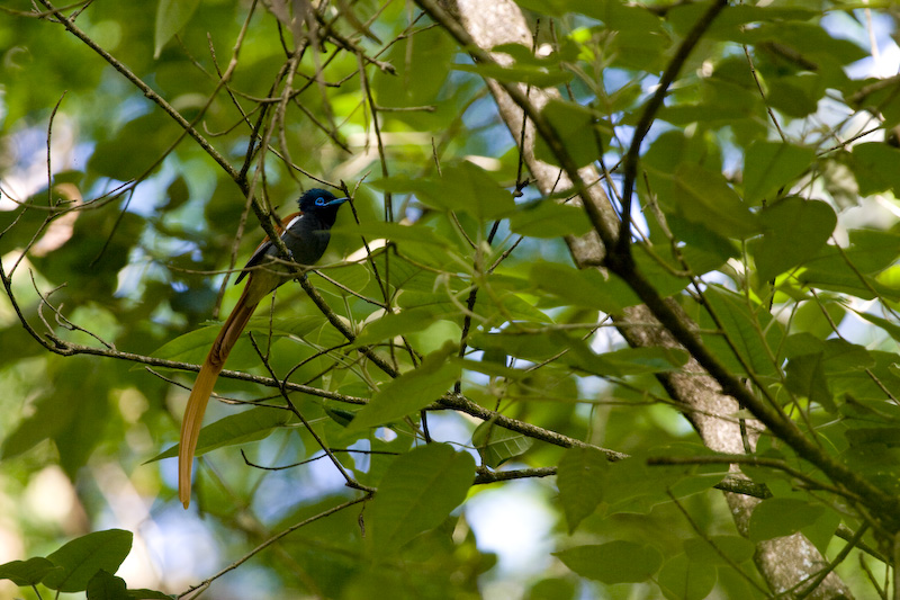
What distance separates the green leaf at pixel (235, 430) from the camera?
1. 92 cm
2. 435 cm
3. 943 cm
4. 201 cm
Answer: 1
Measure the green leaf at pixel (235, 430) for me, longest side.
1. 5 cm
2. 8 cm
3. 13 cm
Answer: 3
